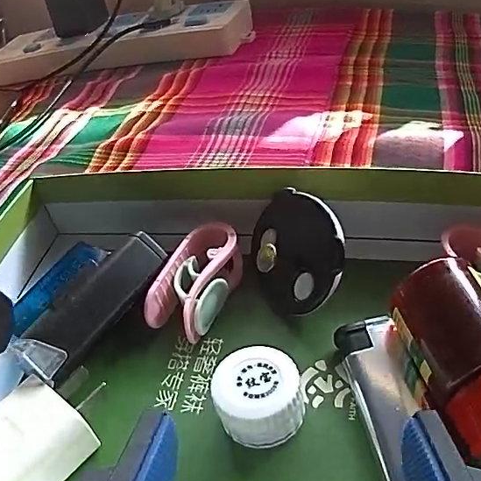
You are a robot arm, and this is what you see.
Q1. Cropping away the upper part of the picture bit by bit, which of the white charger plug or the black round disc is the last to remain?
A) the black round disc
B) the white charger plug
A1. B) the white charger plug

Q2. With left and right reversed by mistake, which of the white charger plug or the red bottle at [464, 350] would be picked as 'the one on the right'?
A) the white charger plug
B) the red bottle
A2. A) the white charger plug

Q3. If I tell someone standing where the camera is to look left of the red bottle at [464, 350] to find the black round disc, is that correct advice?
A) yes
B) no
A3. A) yes

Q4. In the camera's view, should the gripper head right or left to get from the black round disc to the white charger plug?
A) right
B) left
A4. B) left

